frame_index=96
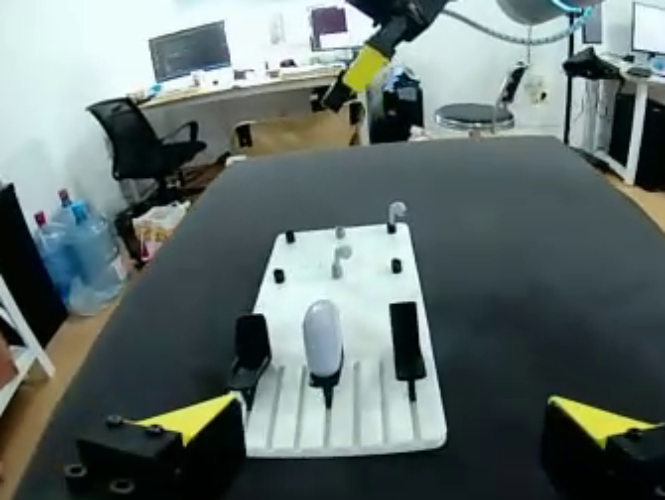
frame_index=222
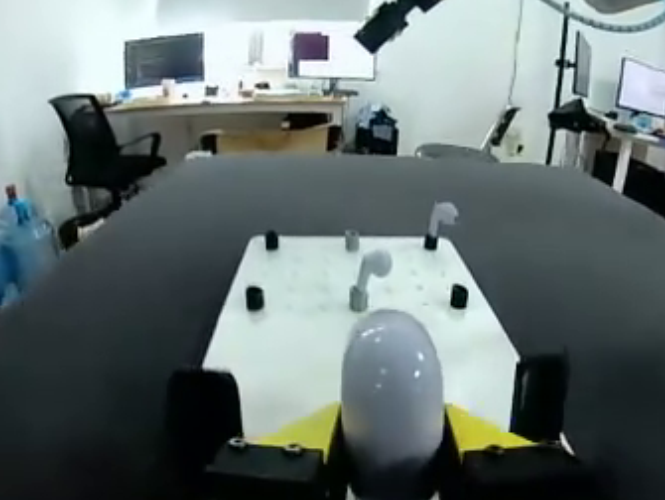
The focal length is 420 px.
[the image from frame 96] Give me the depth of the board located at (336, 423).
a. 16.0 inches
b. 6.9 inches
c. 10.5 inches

c

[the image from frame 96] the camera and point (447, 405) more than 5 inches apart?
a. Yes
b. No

a

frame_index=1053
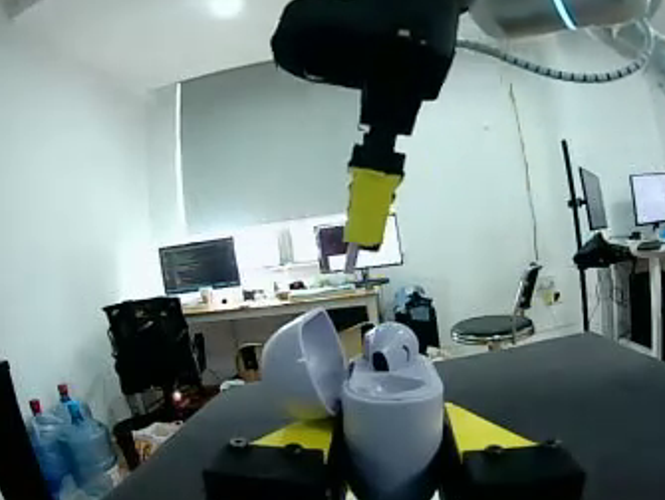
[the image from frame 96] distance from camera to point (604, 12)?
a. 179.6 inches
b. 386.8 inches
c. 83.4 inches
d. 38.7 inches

c

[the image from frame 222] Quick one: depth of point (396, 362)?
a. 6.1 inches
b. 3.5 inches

b

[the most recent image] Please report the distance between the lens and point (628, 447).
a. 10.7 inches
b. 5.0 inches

a

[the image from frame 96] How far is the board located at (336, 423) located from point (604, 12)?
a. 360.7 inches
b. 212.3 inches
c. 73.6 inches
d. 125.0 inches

d

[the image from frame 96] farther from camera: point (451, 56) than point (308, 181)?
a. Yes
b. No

a

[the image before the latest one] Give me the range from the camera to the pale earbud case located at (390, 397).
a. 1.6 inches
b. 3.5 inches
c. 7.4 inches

b

